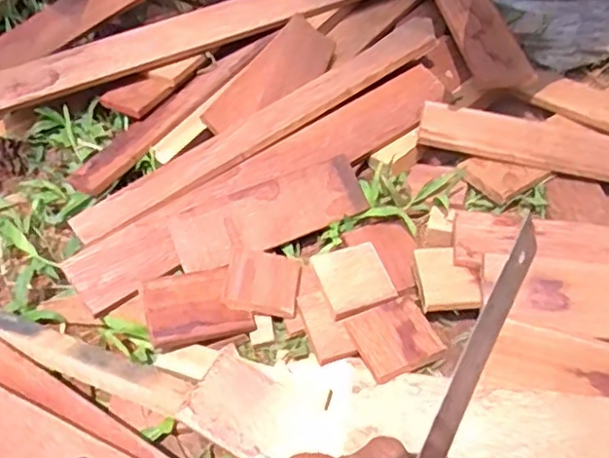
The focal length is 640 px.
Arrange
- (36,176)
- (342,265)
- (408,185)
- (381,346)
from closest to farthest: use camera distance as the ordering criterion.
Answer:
(381,346)
(342,265)
(408,185)
(36,176)

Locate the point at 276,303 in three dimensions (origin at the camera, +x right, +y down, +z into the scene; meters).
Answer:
(-0.025, 0.067, 0.569)

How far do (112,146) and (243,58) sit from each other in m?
0.197

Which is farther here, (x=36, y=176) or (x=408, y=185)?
(x=36, y=176)

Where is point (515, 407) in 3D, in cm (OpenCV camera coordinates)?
(16.5, 14.0, 49.9)

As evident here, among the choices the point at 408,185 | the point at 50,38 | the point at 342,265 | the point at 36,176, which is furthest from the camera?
the point at 50,38

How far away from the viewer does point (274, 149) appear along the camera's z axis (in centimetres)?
68.1

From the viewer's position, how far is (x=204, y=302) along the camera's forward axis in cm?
56.5

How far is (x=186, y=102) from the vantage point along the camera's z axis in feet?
2.522

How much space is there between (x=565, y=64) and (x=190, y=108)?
47.8cm

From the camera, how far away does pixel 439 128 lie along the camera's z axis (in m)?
0.692

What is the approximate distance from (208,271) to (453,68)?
41.6 centimetres

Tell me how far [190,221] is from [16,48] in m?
0.432

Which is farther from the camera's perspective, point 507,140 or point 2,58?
point 2,58

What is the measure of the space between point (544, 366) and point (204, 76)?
532 millimetres

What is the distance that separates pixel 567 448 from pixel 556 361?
0.067m

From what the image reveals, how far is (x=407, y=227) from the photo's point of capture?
25.44 inches

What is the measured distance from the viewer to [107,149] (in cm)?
74.7

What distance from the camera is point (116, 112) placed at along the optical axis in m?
0.812

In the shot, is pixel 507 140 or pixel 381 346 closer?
pixel 381 346

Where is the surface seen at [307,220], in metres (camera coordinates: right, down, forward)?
(0.003, -0.008, 0.640)

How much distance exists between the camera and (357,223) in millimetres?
648

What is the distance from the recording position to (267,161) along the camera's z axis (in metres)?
0.671
